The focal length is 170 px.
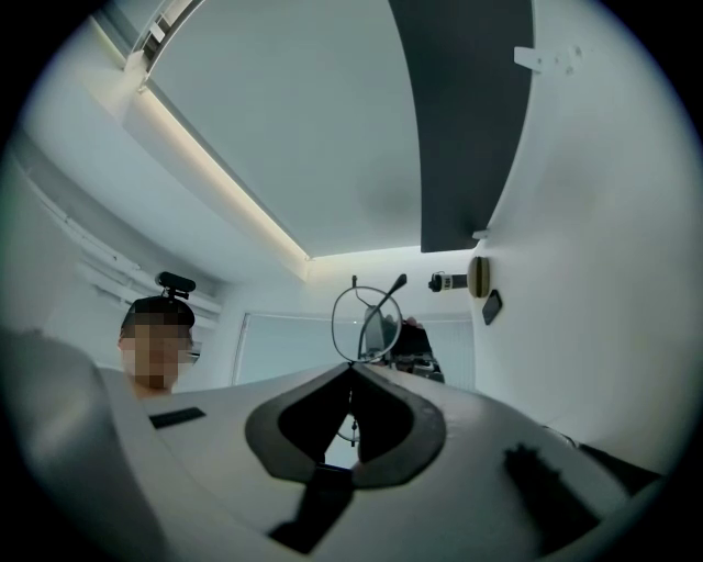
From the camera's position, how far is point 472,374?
657mm

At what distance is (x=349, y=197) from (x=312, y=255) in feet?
1.79

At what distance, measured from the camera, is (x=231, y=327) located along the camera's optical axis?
125.3 cm

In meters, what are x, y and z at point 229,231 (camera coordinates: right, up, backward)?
(-0.596, 0.237, -0.678)

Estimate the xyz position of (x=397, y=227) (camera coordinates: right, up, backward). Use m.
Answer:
(0.222, 0.259, -0.785)

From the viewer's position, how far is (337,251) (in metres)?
1.03

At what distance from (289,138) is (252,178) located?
257 millimetres

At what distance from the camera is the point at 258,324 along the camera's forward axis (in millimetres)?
1190

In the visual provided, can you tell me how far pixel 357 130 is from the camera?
403 millimetres

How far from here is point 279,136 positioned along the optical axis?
0.42 meters

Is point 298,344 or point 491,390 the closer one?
point 491,390

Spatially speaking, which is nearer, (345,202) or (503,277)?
(503,277)

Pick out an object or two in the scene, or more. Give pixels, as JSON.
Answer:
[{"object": "round lens", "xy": [368, 319]}]

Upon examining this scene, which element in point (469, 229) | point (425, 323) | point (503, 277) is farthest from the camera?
point (425, 323)

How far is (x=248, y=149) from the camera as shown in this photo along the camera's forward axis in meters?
0.45

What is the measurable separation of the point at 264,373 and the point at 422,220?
53.36 inches

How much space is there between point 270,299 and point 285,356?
1.432 ft

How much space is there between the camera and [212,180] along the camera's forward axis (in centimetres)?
50.8
